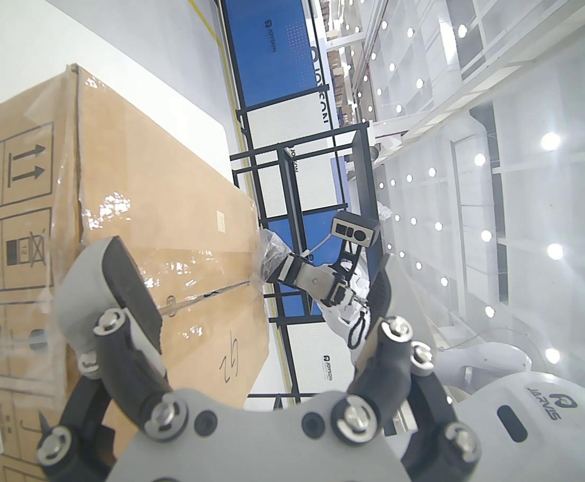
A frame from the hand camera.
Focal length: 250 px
> Give me the range from the camera to pixel 451,320. (in feet)
15.3 ft
> I'm trying to figure out if pixel 32,221 or pixel 285,59 is closer to the camera. Which?
pixel 32,221
> Tell me how far it is between pixel 285,59 and pixel 451,320. (in feet)
15.9 ft
> how far is it pixel 12,433 to pixel 279,118
(in feet)
11.2 ft
> Please tell me the depth of pixel 304,68 as seen from the camera. (in feet)
9.7 ft
